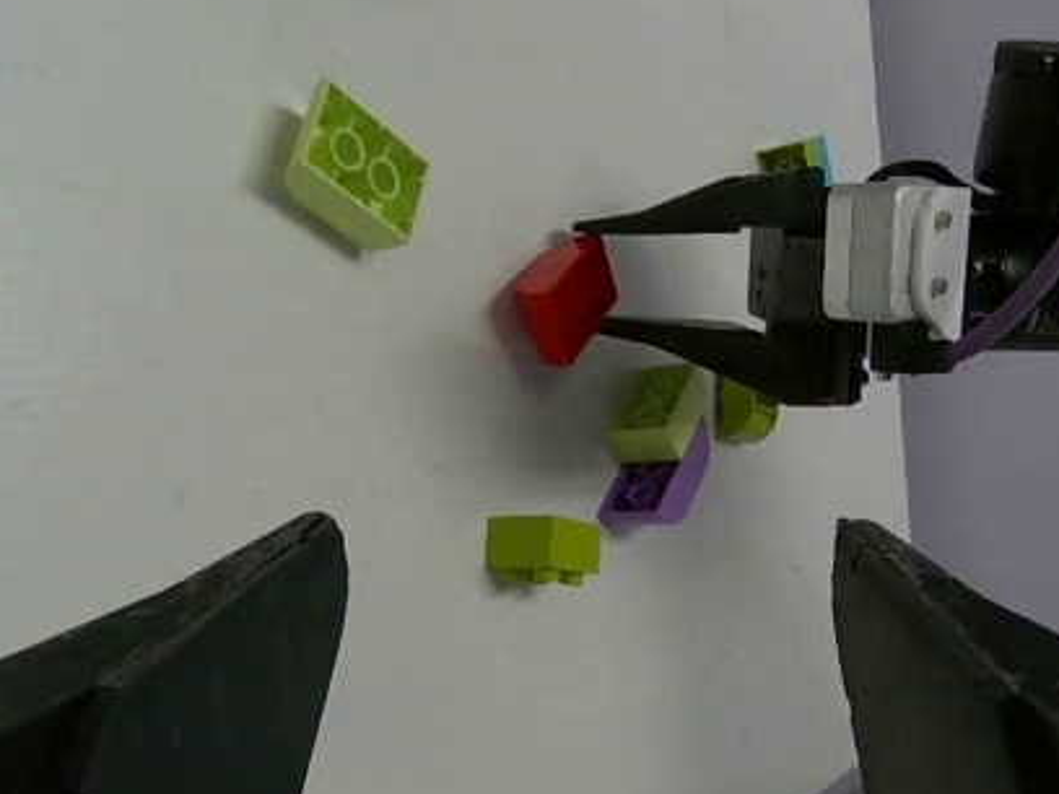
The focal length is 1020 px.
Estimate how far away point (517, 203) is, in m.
0.419
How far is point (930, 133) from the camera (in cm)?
86.9
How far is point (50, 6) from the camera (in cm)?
25.9
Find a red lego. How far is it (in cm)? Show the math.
Position in the image: (569, 291)
Edges: (553, 249), (585, 345)
Size in pixels = sqrt((585 - 553)**2 + (345 - 249)**2) = 101 px
Physical size ~ 4.1 cm
Distance = focal length * physical size / size in pixels = 1020 * 4.1 / 101 = 41.4 cm
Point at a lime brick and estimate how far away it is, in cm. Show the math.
Position in the image: (356, 175)
Edges: (320, 220), (386, 130)
Size in pixels = sqrt((386 - 320)**2 + (220 - 130)**2) = 112 px
Physical size ~ 3.7 cm
Distance = focal length * physical size / size in pixels = 1020 * 3.7 / 112 = 33.7 cm
